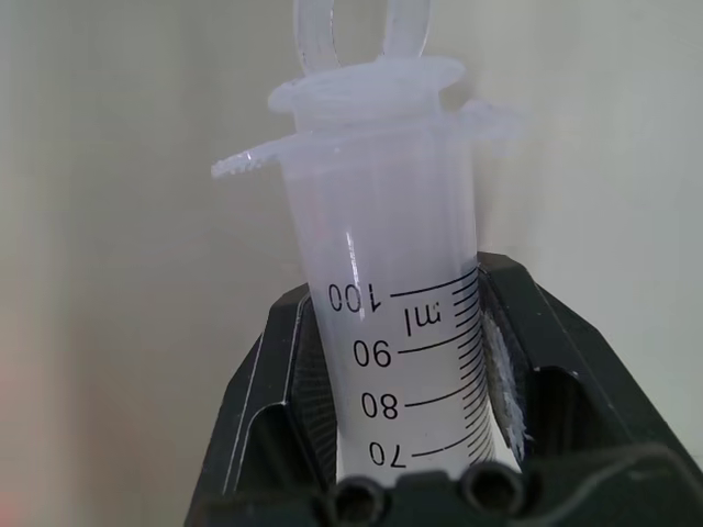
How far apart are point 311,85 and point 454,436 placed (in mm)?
69

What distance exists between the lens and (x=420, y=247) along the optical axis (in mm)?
74

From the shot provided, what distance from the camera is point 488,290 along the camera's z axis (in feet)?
0.248

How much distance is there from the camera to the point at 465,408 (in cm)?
8.1

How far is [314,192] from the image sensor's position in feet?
0.242

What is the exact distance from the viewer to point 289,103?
0.076 m

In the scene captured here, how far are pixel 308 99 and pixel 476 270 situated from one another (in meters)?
0.043

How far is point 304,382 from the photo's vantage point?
0.071m

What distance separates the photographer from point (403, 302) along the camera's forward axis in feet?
0.247

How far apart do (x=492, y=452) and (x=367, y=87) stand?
0.074m

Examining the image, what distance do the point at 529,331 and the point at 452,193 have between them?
0.026 meters

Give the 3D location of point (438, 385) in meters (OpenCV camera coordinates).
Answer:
(0.017, 0.022, 0.079)

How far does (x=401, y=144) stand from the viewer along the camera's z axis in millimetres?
72

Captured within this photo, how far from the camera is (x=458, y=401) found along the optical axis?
8.0cm

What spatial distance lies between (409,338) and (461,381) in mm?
14

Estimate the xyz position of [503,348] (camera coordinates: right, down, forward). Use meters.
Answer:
(0.026, 0.014, 0.070)

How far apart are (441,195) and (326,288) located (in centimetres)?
2.5

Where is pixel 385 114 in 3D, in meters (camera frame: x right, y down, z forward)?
(0.006, -0.025, 0.071)
